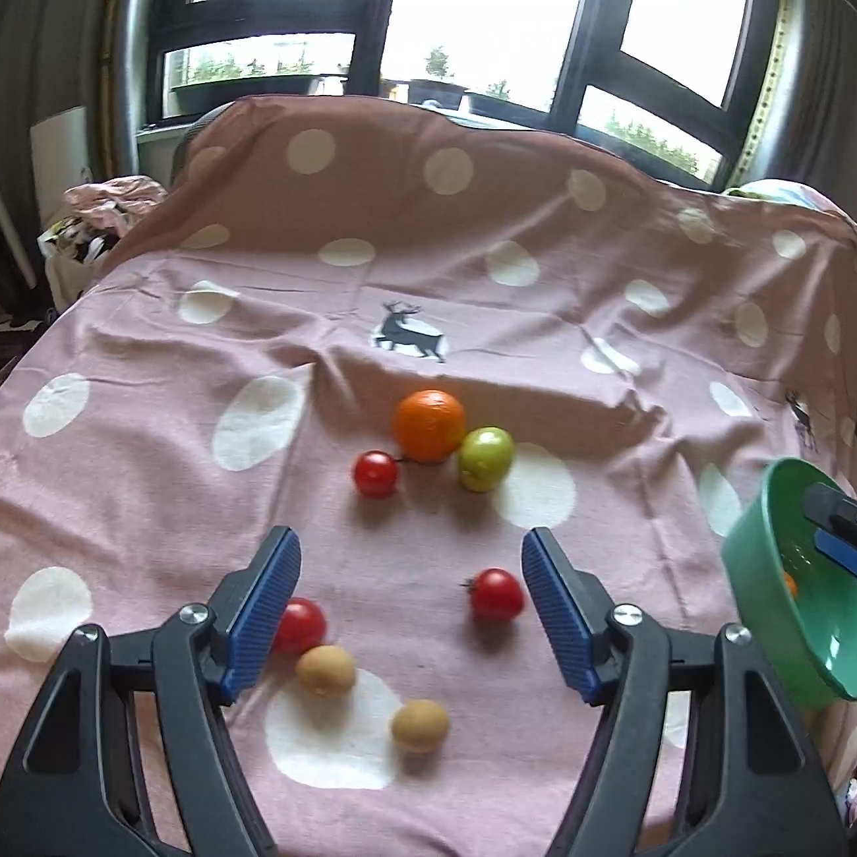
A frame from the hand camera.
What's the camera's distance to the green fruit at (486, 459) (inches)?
9.2 in.
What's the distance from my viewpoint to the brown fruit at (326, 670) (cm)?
14.4 cm.
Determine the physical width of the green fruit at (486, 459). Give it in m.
0.035 m.
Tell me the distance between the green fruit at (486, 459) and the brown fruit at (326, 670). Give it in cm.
14.5 cm.
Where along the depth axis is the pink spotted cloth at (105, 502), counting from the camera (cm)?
19.1 cm.
